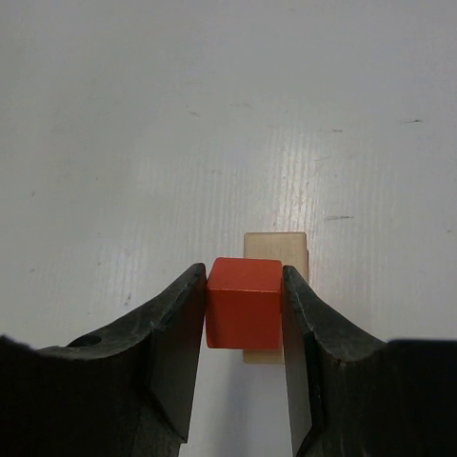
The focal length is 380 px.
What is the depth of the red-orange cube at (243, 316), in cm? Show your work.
Actual span ≈ 3.6 cm
Opposite edges: (242, 348), (245, 259)
Apparent span = √((245 − 242)² + (348 − 259)²) = 89 px
Distance = focal length × actual span ÷ apparent span = 380 × 3.6 ÷ 89 = 15.4 cm
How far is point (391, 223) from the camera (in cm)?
24.3
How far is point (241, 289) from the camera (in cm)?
14.0
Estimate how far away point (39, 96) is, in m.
0.299
